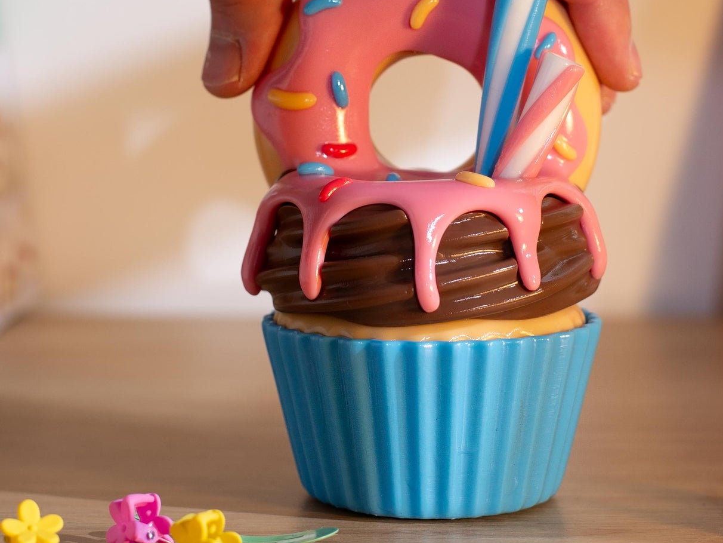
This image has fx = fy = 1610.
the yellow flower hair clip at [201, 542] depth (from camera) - 41.6 centimeters.
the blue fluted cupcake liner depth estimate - 45.4 centimeters.
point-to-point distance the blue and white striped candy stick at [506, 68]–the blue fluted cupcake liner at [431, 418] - 10.4 centimeters.
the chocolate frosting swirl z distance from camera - 44.4 centimeters.
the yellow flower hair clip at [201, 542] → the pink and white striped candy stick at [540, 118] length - 15.0 centimeters.
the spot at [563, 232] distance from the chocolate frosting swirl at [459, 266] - 3.8 centimeters.
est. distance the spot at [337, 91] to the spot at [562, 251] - 8.3 centimeters.
